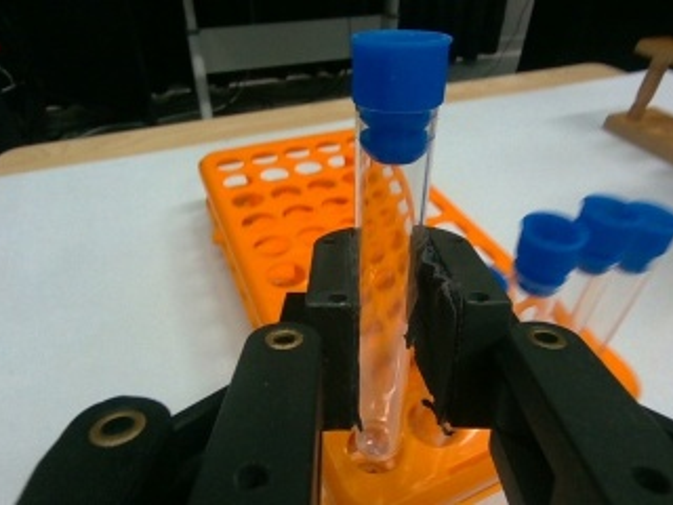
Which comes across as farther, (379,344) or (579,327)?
(579,327)

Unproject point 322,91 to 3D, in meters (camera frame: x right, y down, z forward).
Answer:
(-0.063, -0.763, 2.166)

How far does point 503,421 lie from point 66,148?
1.582ft

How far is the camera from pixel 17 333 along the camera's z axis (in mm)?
243

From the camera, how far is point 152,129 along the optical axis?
0.48 m

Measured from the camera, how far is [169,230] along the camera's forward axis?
0.32 metres

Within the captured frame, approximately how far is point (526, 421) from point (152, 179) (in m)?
0.35

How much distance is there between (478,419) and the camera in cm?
8.3

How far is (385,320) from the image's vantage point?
8.7 centimetres

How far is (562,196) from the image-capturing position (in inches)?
14.16

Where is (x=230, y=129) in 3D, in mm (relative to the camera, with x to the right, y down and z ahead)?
(-111, -129, 480)

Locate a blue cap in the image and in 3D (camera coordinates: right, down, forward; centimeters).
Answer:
(400, 81), at (0.9, -2.3, 6.2)

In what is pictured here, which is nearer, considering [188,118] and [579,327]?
[579,327]

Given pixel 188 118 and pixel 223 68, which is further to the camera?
pixel 188 118

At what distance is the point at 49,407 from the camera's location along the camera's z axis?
0.21 metres

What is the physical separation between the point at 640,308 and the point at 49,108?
2165mm

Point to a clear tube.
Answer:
(388, 261)

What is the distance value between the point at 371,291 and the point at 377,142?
0.092 feet

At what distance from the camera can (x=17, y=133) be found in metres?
1.33

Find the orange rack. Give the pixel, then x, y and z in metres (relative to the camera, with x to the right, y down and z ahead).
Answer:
(268, 226), at (-0.036, -0.014, 0.244)
